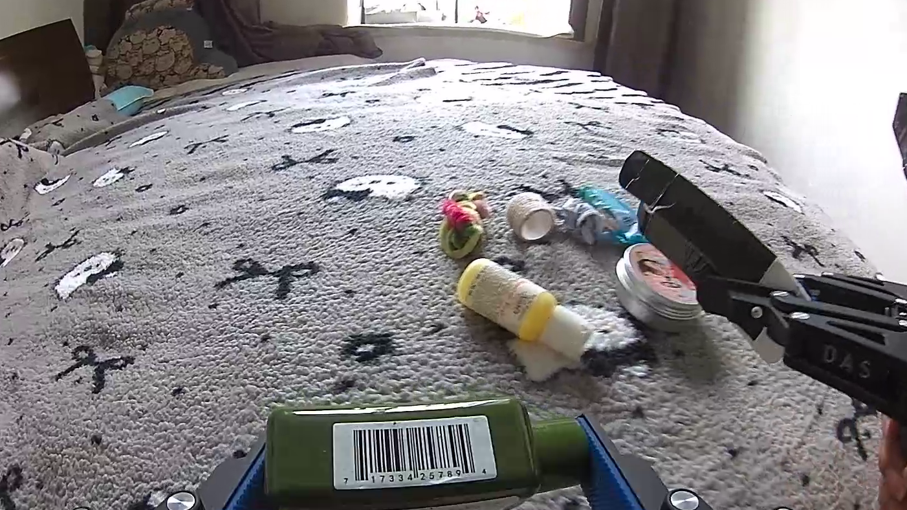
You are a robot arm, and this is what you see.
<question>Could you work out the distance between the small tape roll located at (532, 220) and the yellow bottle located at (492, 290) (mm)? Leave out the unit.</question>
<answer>108</answer>
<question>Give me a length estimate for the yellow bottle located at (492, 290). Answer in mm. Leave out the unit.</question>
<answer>82</answer>
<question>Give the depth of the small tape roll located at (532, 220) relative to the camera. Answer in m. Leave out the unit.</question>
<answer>0.302</answer>
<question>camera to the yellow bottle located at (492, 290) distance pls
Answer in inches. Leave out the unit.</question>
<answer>8.8</answer>
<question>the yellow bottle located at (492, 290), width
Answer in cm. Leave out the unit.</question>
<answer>3.0</answer>
